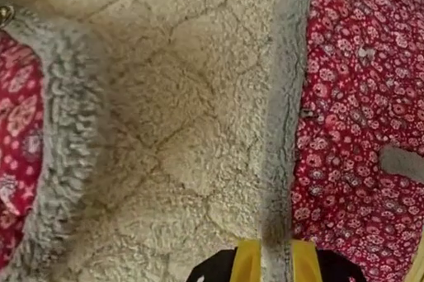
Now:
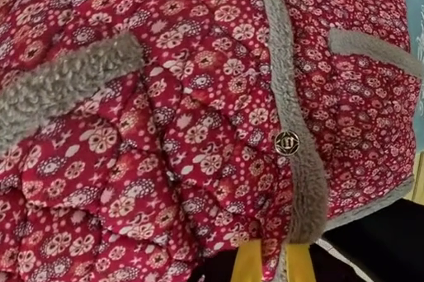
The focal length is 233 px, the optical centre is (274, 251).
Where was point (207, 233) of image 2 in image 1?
out of view
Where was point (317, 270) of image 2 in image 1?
on the gripper
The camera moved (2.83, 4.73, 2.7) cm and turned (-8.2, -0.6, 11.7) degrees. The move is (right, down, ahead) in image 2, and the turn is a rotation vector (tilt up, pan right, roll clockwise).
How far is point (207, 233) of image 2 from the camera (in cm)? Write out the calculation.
In image 1: out of view, so can't triangulate
Depth ≈ 15.6 cm
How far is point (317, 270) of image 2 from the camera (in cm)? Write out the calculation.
In image 1: it moves with the camera, so can't triangulate
Depth ≈ 10.4 cm
